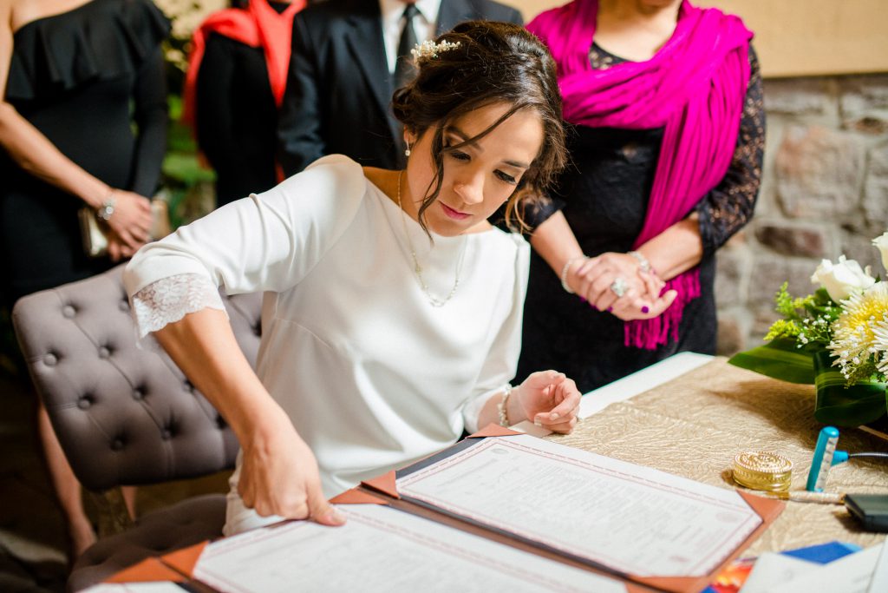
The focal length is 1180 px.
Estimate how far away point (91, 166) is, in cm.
216.0
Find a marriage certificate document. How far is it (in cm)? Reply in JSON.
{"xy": [586, 504], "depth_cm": 109.6}
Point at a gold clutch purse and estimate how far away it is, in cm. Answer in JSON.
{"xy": [102, 229], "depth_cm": 212.9}
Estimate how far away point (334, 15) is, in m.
1.99
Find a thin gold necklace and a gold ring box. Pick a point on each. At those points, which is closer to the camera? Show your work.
Thin gold necklace: at (415, 260), depth ≈ 146.8 cm
Gold ring box: at (763, 471), depth ≈ 117.6 cm
Compare the depths: 117.6 < 146.8
Answer: gold ring box
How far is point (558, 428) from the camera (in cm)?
130.3
